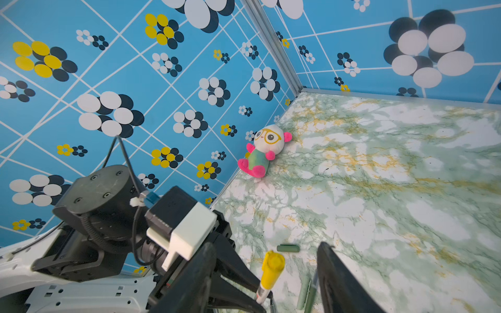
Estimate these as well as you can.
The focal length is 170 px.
What left/right and up/down correction puts the yellow cap dead ahead of the jaws, in centimeters?
=> Approximately 0.7 centimetres to the right and 2.6 centimetres down.
What is the depth gap between the gripper fingertips and the yellow cap, along the approach direction only, in centimeters?
=> Still 1.0 centimetres.
